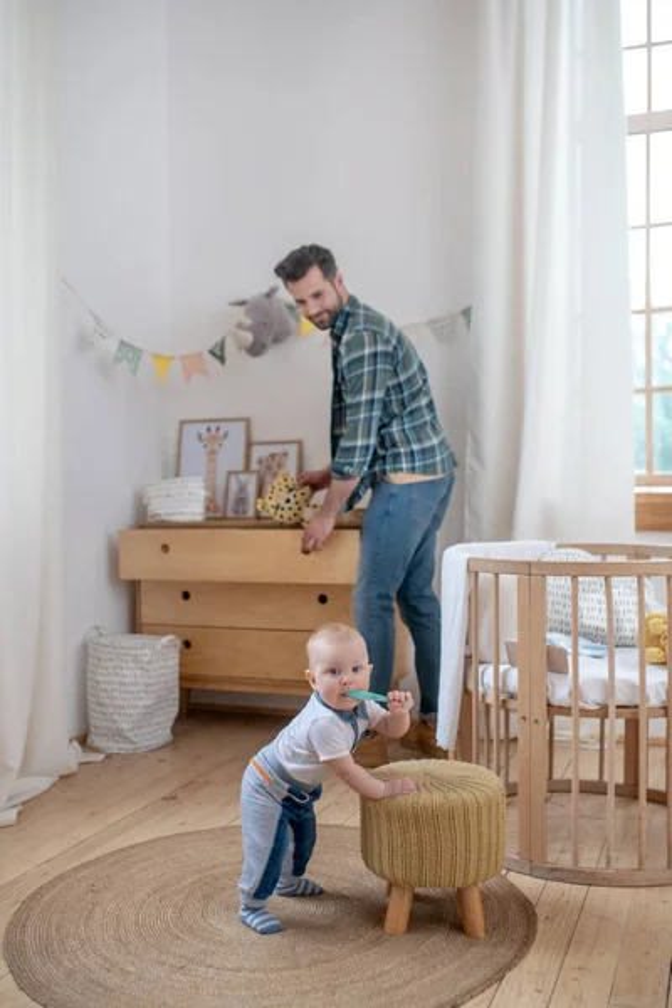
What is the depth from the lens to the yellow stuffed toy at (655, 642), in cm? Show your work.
Edge pixels: (656, 613), (655, 665)
Physical size across the view: about 11.4 cm
Size in the image = sqrt((656 - 655)^2 + (665 - 613)^2) = 52 px
Focal length: about 1070 px
Depth = focal length * physical size / size in the image = 1070 * 11.4 / 52 = 234.6 cm
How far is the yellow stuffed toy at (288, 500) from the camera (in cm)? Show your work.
Edge pixels: (289, 474), (259, 517)
Physical size across the view: about 16.1 cm
Size in the image = sqrt((289 - 259)^2 + (517 - 474)^2) = 52 px
Depth = focal length * physical size / size in the image = 1070 * 16.1 / 52 = 331.3 cm
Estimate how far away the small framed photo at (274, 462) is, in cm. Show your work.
Edge pixels: (258, 440), (258, 499)
Physical size across the view: about 19.4 cm
Size in the image = 499 - 440 = 59 px
Depth = focal length * physical size / size in the image = 1070 * 19.4 / 59 = 351.8 cm
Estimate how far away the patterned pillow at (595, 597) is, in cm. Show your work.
Edge pixels: (547, 607), (661, 607)
Physical size across the view: about 27.1 cm
Size in the image = 661 - 547 = 114 px
Depth = focal length * physical size / size in the image = 1070 * 27.1 / 114 = 254.4 cm
